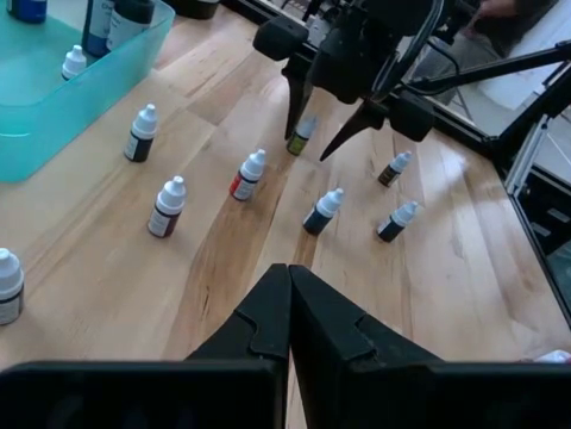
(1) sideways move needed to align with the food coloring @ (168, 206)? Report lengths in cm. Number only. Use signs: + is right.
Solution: -6.9
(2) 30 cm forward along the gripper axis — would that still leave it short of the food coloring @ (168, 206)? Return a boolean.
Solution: false
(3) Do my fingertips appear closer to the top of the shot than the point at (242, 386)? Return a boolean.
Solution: true
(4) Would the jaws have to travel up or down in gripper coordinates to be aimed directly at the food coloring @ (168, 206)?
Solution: down
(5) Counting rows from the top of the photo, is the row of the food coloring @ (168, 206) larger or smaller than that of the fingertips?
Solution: smaller
